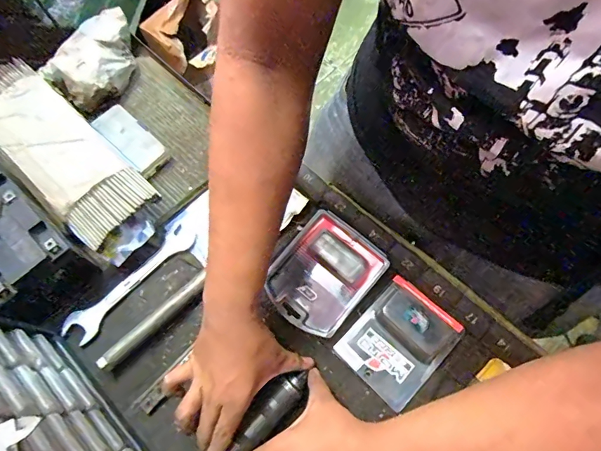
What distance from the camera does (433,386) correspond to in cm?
47.3

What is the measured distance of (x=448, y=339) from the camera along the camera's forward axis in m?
0.49

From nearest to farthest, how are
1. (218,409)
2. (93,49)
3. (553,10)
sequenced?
(553,10), (218,409), (93,49)

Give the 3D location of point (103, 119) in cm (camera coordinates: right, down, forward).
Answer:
(-30.4, -16.4, 61.6)

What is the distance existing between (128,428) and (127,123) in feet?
1.38

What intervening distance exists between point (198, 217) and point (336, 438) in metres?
0.33

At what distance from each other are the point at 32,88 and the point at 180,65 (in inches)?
24.90

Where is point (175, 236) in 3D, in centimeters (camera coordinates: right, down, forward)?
(-17.2, 1.5, 55.5)

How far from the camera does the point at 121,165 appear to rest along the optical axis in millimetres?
514

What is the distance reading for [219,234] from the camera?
1.236 feet

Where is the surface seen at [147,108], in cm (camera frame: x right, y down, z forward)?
(-24.6, -18.7, 64.2)

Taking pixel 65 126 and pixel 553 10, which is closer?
pixel 553 10

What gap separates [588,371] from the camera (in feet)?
0.91

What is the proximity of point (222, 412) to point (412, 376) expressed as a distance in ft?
0.72

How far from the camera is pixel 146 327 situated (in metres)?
0.49

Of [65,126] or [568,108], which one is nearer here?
[568,108]

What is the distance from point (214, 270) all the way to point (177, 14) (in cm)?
101.8

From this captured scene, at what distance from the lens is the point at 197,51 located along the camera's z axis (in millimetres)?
1165

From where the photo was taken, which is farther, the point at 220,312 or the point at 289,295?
the point at 289,295

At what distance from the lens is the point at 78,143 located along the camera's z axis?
20.93 inches

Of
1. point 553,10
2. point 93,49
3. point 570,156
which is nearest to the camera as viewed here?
point 553,10

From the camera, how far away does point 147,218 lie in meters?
0.52

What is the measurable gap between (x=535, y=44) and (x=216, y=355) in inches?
14.17
